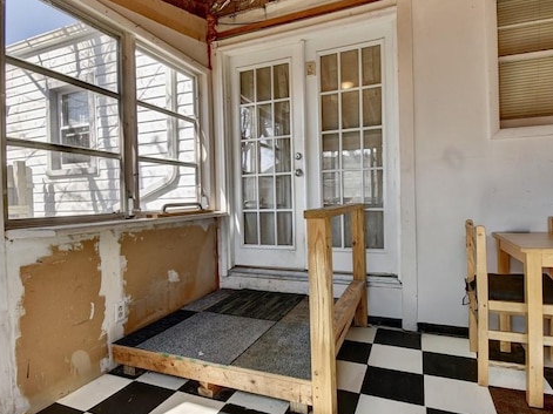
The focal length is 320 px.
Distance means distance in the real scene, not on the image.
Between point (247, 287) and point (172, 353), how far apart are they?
1.17 metres

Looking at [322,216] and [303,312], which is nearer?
[322,216]

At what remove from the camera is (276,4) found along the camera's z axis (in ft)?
8.52

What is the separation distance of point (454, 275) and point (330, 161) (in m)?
1.21

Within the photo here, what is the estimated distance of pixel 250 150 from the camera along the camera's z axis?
287 centimetres

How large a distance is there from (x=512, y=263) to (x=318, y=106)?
1763 mm

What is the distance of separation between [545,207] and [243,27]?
2.60 meters

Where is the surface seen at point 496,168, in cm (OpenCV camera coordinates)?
(143, -25, 207)

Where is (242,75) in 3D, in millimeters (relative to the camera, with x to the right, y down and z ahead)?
(-304, -1187, 2887)

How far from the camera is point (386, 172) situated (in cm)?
242

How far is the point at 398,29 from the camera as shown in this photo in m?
2.24

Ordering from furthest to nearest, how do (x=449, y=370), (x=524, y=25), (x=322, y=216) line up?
1. (x=524, y=25)
2. (x=449, y=370)
3. (x=322, y=216)

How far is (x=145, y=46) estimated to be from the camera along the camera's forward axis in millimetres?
2278

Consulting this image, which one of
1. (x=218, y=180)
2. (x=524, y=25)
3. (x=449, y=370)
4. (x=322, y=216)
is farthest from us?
(x=218, y=180)

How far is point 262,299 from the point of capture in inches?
102

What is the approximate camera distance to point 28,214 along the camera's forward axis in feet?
5.21

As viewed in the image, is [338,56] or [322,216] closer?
[322,216]

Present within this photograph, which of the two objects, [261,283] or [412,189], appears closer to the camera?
[412,189]

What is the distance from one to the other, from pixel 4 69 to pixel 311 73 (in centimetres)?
196

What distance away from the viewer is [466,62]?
82.7 inches

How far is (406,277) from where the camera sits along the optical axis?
7.47ft

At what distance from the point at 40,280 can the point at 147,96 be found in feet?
4.57

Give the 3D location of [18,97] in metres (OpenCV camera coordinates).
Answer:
(-1.24, -0.53, 1.55)
